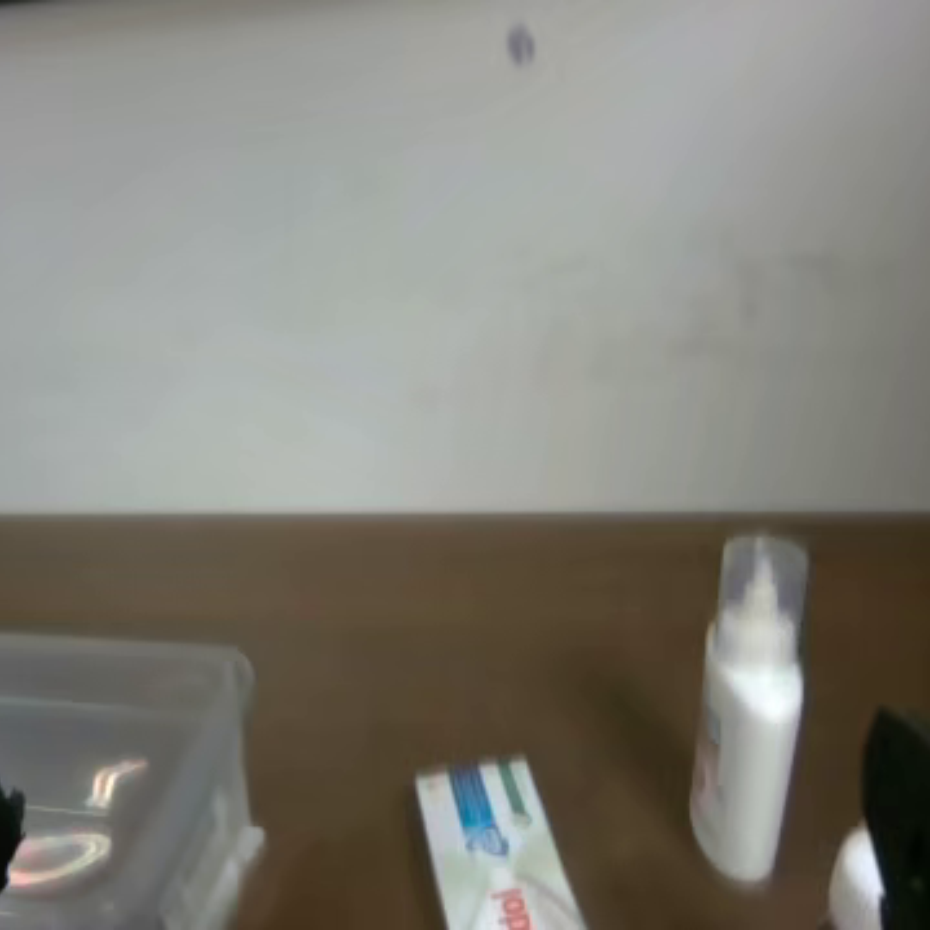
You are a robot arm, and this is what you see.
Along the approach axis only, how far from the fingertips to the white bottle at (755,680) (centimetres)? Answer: Estimated 18.0 cm.
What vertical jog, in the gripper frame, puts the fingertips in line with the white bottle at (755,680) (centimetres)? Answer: Shift 13.3 cm down.
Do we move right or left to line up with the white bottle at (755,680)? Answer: That's right.
